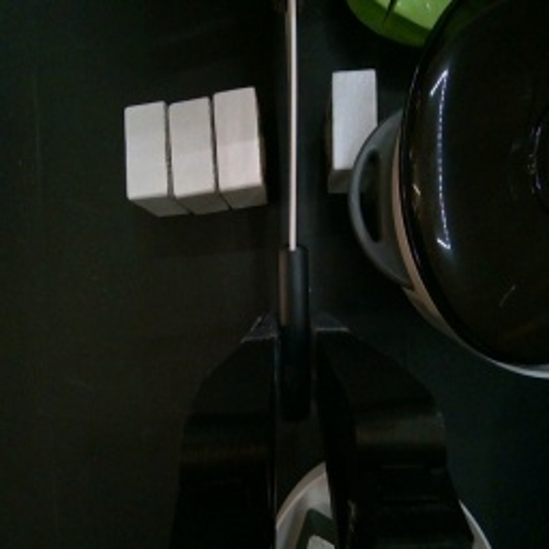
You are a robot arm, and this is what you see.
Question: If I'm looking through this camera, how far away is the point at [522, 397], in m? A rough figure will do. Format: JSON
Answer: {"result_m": 0.17}

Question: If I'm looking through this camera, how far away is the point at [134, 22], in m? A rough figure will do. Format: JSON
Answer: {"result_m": 0.21}

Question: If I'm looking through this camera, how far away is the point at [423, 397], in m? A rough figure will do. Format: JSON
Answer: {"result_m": 0.08}

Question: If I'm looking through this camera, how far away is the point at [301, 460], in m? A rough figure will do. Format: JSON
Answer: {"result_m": 0.17}

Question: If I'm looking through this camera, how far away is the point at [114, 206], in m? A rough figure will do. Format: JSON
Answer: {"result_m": 0.19}

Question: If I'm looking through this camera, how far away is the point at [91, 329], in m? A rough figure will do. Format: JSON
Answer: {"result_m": 0.19}

